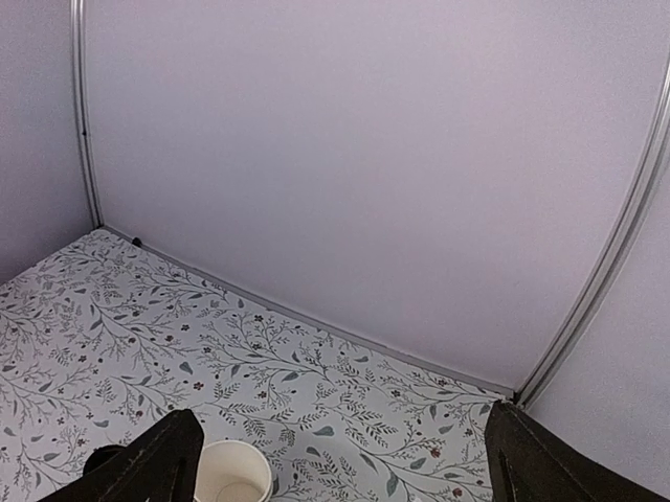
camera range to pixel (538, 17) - 34.2 cm.
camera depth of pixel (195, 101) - 60.6 cm.
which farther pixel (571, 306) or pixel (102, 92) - Pixel (102, 92).
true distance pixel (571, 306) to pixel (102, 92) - 110.2 cm.
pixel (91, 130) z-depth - 77.3 cm.
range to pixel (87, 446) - 38.2 cm.
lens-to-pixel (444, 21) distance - 39.5 cm.
